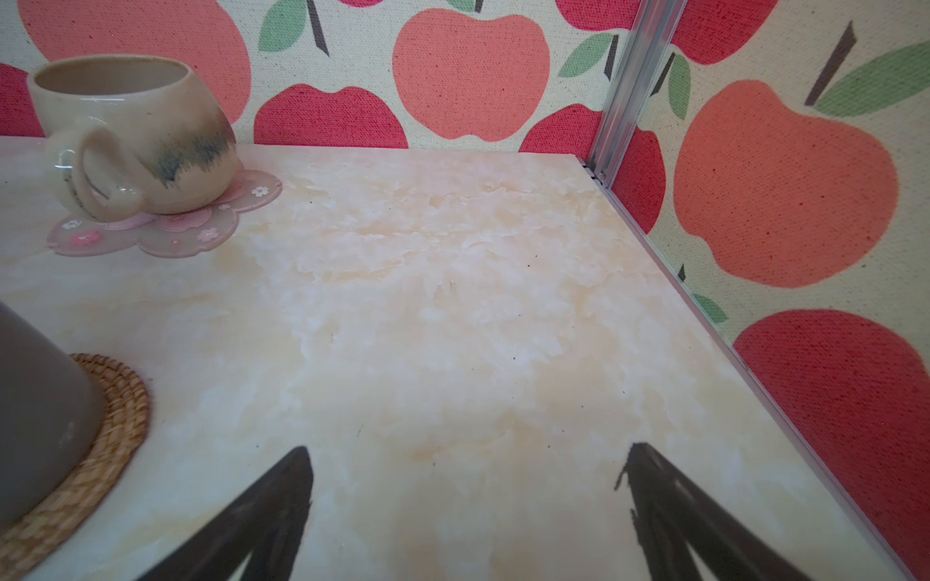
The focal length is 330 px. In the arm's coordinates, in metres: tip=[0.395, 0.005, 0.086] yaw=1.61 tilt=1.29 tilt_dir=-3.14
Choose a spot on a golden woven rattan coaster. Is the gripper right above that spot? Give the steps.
Golden woven rattan coaster: at (117, 446)
Where the gripper would land: (448, 529)
Gap right in the picture: about -0.153 m
Gap up in the picture: about 0.027 m
Picture right, in the arm's axes = (cos(yaw), sin(yaw)) = (cos(1.61), sin(1.61)) = (-0.039, 0.999)
Picture up, in the arm's axes = (-sin(yaw), cos(yaw)) = (-0.999, -0.039)
Move = gap right * picture right + gap up * picture up = -0.153 * (-0.039, 0.999) + 0.027 * (-0.999, -0.039) = (-0.021, -0.154) m
Goal = tip + move = (0.395, 0.005) + (-0.021, -0.154) = (0.374, -0.149) m
Distance to move = sqrt((-0.021)^2 + (-0.154)^2) = 0.155 m
Lined up (within 0.02 m)? 0.155 >= 0.02, so no
